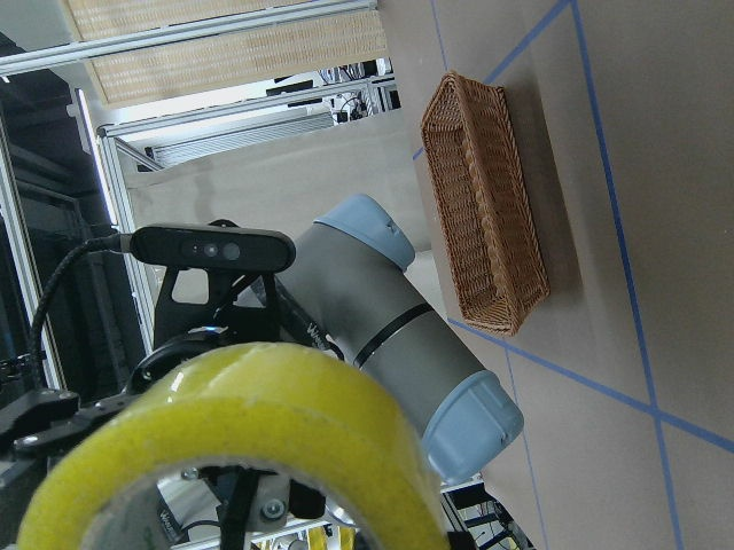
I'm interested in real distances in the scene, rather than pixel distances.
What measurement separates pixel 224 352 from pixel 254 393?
0.027 m

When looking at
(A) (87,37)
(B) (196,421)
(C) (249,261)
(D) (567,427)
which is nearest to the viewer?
(B) (196,421)

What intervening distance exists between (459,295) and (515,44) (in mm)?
385

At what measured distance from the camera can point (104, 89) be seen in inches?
64.49

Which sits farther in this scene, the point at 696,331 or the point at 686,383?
the point at 686,383

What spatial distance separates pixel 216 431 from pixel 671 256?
41.9 cm

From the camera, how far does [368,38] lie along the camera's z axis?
1.690 metres

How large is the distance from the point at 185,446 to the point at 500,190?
578mm

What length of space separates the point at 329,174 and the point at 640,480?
1418 millimetres

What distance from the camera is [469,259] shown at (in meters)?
0.836

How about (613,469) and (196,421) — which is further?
(613,469)

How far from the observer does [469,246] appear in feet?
2.752

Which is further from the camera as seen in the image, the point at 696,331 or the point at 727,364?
the point at 696,331

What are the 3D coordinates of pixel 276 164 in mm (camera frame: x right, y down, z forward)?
(-305, -369, 1791)

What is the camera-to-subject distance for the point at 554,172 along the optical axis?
1.925 feet

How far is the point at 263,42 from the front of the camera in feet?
5.392

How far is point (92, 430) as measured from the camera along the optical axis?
23.0 centimetres

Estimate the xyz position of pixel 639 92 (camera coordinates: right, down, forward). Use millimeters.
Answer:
(216, -144, 419)

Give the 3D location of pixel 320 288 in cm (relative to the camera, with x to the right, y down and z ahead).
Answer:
(-3.3, 1.1, 37.8)

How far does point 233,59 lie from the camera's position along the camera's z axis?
5.436 feet

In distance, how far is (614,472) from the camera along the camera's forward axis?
60.9 cm

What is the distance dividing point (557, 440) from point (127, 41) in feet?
3.907

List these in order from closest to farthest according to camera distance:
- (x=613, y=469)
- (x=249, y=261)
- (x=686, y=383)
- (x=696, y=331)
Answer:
(x=249, y=261)
(x=696, y=331)
(x=686, y=383)
(x=613, y=469)
